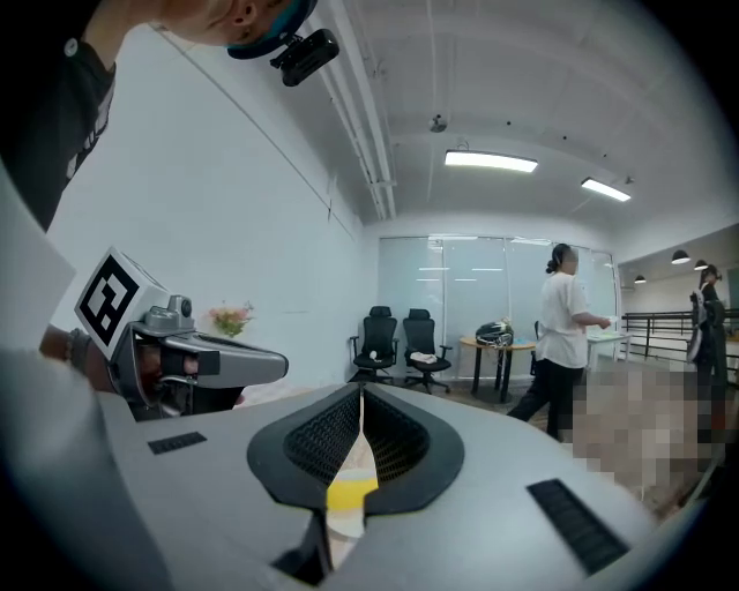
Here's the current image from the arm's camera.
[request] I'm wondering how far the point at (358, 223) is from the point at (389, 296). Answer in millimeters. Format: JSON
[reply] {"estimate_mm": 1263}
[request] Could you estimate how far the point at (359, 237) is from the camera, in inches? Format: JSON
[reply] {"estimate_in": 107.0}
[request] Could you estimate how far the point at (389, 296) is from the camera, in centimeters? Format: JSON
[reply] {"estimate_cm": 278.4}
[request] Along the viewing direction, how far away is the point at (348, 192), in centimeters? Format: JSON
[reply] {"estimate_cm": 218.5}
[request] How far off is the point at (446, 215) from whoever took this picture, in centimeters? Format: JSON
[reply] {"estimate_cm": 265.1}
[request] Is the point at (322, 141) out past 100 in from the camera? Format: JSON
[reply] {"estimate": false}
